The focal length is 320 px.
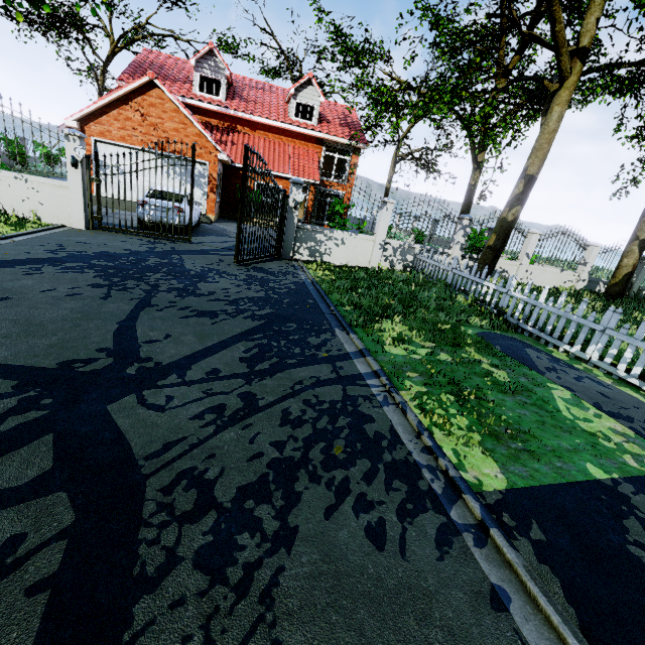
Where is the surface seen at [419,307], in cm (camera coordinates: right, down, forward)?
(231, -35, 765)

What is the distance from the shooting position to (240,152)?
20156mm

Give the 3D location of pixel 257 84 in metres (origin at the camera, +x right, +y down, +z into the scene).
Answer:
(-4.83, -17.71, 23.97)

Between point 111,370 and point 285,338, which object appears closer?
point 111,370

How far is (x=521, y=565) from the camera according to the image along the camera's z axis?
2.13m

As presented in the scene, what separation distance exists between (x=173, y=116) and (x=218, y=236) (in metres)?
7.23

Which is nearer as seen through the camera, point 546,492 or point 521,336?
point 546,492

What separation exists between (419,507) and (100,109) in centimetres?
1967

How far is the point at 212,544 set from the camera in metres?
1.92

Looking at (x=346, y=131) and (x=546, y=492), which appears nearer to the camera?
(x=546, y=492)

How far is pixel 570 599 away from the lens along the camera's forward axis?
6.61 feet

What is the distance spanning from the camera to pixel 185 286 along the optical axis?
632cm

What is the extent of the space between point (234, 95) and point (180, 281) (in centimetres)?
2087

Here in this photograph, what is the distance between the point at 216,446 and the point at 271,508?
72cm

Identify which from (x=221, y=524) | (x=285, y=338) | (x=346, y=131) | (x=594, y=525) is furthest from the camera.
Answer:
(x=346, y=131)

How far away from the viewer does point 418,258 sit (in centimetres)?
1216

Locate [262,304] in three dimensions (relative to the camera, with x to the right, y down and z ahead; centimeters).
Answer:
(-115, -34, 618)

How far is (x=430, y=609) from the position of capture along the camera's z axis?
5.98 feet

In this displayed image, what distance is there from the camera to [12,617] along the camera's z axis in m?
1.46

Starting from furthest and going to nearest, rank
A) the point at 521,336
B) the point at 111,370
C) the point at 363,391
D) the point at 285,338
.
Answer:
the point at 521,336
the point at 285,338
the point at 363,391
the point at 111,370

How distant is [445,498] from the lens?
261cm

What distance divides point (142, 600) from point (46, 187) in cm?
1148

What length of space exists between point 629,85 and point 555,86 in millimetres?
4389
